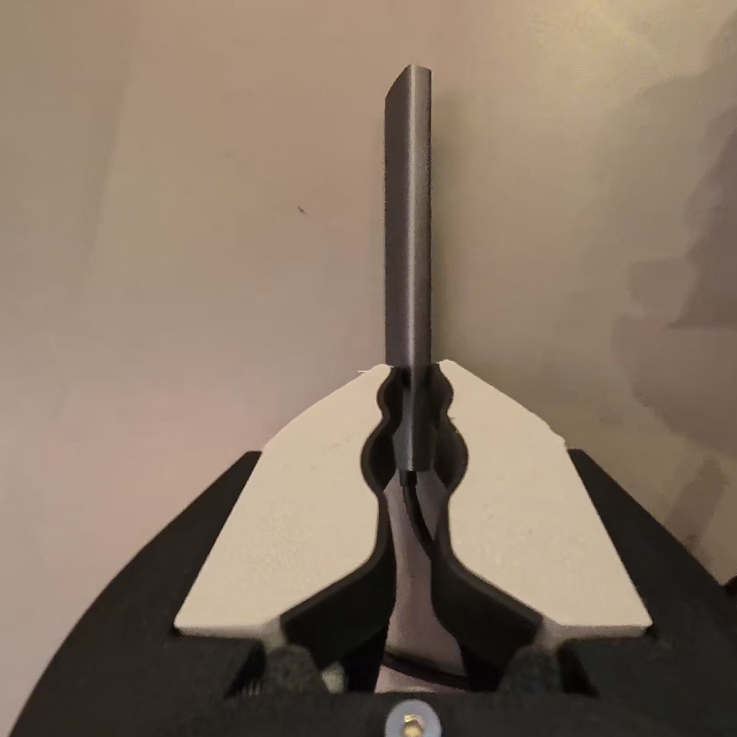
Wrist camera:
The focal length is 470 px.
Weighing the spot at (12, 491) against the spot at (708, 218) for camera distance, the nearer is the spot at (708, 218).
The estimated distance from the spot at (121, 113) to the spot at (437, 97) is eleven centimetres.
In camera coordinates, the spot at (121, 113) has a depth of nineteen centimetres.
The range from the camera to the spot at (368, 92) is seventeen centimetres.
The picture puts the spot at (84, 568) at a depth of eighteen centimetres.
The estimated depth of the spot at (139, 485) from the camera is eighteen centimetres.
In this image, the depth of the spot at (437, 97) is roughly sixteen centimetres.
